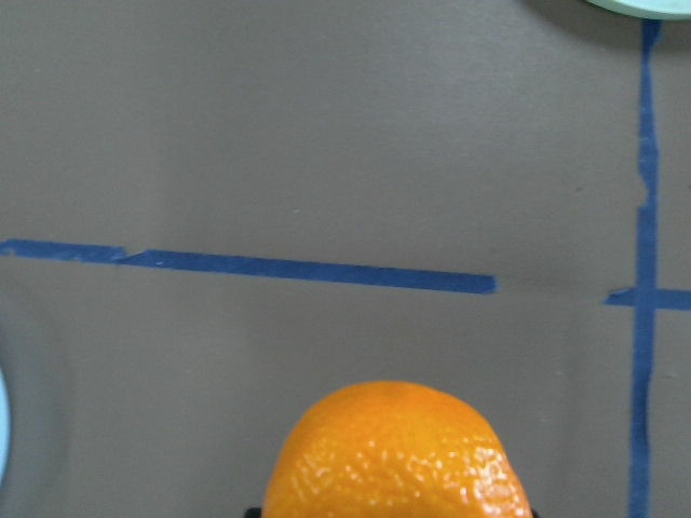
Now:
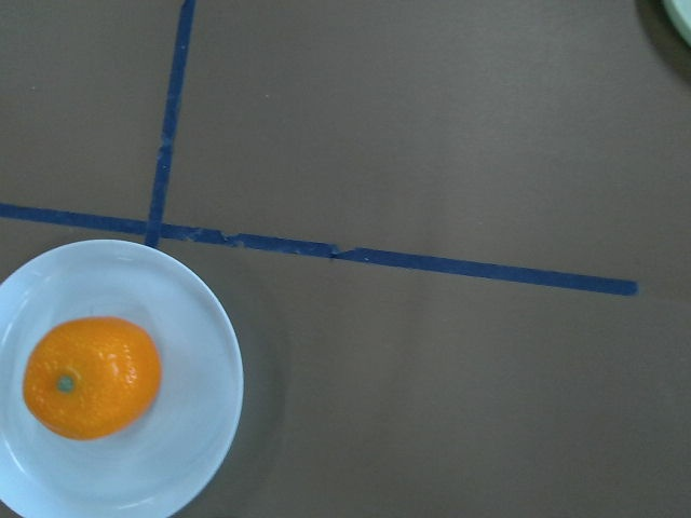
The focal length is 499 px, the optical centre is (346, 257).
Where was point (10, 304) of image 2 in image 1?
out of view
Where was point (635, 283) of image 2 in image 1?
[492, 277]
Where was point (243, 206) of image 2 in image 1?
[13, 206]
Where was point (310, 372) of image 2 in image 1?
[94, 408]
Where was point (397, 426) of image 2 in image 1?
[201, 472]
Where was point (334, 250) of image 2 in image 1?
[120, 254]
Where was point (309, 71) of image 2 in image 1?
[88, 36]
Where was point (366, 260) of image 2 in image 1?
[159, 265]
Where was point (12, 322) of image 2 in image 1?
out of view
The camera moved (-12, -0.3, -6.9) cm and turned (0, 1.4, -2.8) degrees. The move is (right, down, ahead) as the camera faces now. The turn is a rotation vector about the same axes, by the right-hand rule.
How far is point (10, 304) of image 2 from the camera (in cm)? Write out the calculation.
In image 1: out of view, so can't triangulate
Depth by eye ~ 33.4 cm
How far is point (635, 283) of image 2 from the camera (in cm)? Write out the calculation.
In image 1: (492, 277)
Lens distortion: small
With the camera's turn undone = (492, 277) rotated by (0, -1.4, 2.8) degrees = (478, 284)
Parallax in x = 478 - 635 = -157 px
Pixels from centre = 478 - 346 = 132 px
Depth = (focal length * move right - pixels from centre * move ahead) / parallax = (499 * (-12) - 132 * (-6.9)) / (-157) = (-5988 - (-910.8)) / (-157) = -5077.2 / (-157) = 32.3 cm
